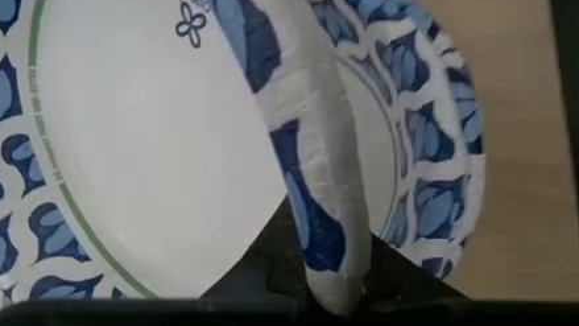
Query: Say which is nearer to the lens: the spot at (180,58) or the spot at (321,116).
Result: the spot at (321,116)
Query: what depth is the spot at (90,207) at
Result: roughly 18.5 centimeters
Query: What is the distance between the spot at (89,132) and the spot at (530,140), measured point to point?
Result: roughly 18.6 centimeters
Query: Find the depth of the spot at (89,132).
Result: roughly 18.2 centimeters
